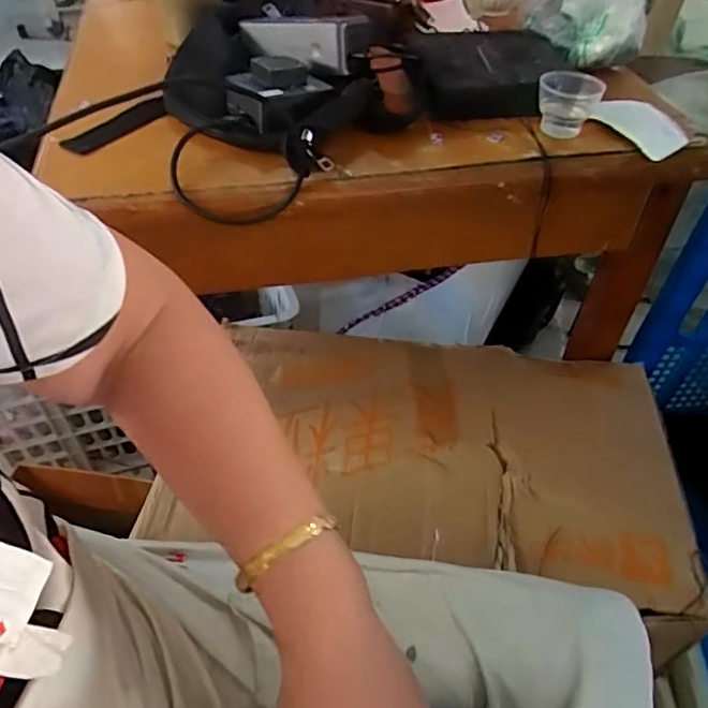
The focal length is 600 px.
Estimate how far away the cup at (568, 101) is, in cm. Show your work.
Edge pixels: (568, 70), (568, 139)
True size ≈ 6.3 cm
Size in pixels = 139 - 70 = 69 px
Depth = focal length × true size / size in pixels = 600 × 6.3 / 69 = 54.8 cm
